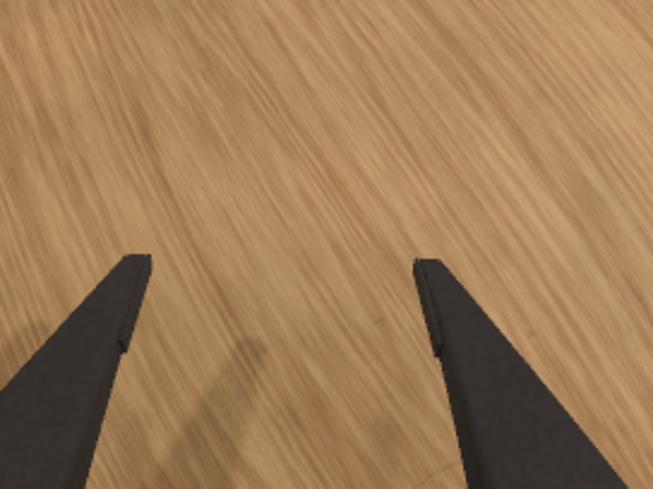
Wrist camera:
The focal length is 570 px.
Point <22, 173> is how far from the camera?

about 20.8 centimetres

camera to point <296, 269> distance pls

about 20.8 centimetres

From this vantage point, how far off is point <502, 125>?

about 23.1 centimetres

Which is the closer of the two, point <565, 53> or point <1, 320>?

point <1, 320>

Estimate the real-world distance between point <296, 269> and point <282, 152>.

about 4.7 centimetres

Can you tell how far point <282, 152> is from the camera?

about 22.0 centimetres

